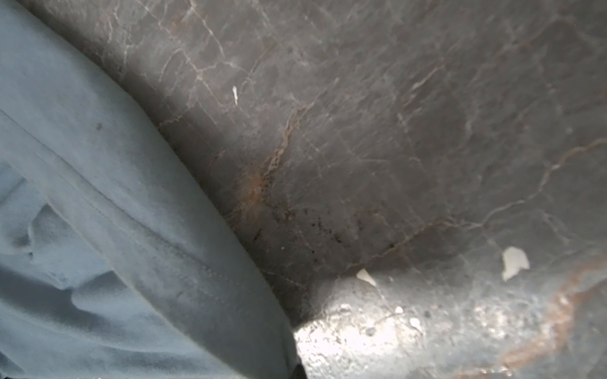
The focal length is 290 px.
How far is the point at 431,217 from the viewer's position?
101mm

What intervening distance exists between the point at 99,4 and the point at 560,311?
0.214m

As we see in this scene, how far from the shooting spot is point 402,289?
10.9 cm

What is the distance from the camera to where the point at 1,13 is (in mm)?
149

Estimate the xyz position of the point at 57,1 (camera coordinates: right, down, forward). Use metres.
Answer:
(-0.122, -0.086, 0.143)

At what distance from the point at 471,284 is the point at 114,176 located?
15.3 cm

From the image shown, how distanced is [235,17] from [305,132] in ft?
0.159

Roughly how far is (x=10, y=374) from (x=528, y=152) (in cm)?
40.5

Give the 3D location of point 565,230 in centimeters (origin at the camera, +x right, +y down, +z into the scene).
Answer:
(7.7, 1.2, 8.9)

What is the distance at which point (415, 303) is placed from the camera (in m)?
0.108

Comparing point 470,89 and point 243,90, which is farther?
point 243,90

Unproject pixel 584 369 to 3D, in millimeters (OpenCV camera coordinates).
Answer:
(89, 54, 93)

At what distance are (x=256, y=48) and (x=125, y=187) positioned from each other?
82 millimetres

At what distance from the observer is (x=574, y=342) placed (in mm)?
93

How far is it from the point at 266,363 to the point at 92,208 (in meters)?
0.110

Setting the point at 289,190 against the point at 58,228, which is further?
the point at 58,228

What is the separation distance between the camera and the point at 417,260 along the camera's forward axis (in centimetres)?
10.5

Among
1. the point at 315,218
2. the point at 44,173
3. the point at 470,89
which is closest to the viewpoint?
the point at 470,89

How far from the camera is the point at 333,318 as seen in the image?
0.398 feet

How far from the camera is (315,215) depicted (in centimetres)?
11.6

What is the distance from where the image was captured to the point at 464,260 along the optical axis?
0.099 meters

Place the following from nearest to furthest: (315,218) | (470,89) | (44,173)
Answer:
(470,89) → (315,218) → (44,173)

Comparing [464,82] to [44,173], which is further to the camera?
[44,173]
